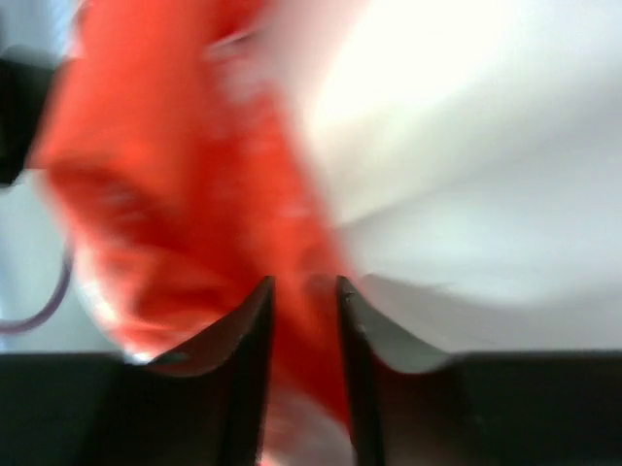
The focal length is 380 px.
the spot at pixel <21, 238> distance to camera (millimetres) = 385
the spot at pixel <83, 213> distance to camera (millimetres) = 144
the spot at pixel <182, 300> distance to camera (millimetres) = 151
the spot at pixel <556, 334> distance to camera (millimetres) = 113
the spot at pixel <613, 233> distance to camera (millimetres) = 102
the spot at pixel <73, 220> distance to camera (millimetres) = 143
